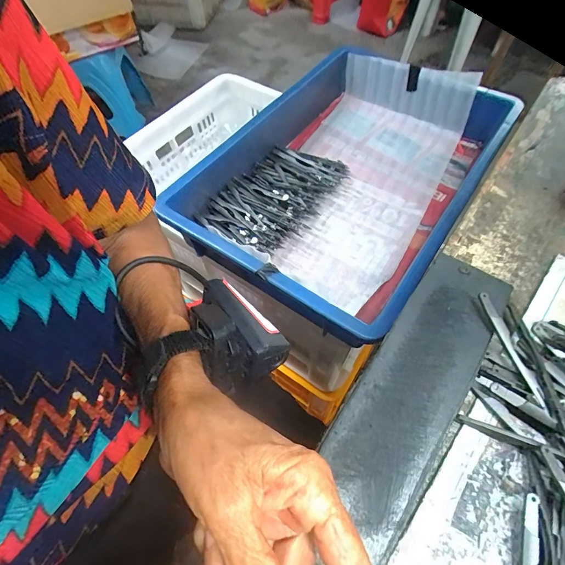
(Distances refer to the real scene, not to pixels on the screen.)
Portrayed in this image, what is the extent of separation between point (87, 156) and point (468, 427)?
29.7 cm

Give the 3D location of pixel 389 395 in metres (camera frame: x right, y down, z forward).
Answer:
(0.070, 0.074, 0.224)

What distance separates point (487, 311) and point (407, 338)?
6.0cm

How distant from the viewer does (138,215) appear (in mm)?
259

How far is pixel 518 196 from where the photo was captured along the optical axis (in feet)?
1.064

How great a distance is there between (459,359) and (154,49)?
1.911m

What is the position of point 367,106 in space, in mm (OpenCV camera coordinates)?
(141, -292, 567)

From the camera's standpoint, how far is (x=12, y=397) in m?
0.196

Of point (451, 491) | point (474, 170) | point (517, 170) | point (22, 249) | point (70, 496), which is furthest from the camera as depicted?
point (474, 170)

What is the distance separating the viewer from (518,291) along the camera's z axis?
271mm

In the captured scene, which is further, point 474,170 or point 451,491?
point 474,170

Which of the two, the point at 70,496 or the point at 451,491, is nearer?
the point at 451,491

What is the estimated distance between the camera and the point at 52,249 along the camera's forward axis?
196mm

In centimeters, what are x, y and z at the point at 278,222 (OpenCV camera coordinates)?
(-0.5, -7.1, 40.9)

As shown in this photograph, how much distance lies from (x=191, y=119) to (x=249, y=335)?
561mm

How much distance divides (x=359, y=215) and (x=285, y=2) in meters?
1.592

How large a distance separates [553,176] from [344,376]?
0.420m

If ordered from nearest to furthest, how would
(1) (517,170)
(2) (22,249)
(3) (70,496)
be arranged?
1. (2) (22,249)
2. (3) (70,496)
3. (1) (517,170)

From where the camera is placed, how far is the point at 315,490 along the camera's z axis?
14.7 centimetres

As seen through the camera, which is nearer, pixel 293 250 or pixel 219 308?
pixel 219 308

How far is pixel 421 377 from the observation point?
227 millimetres

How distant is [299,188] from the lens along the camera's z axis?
17.41 inches

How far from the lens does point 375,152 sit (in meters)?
0.517
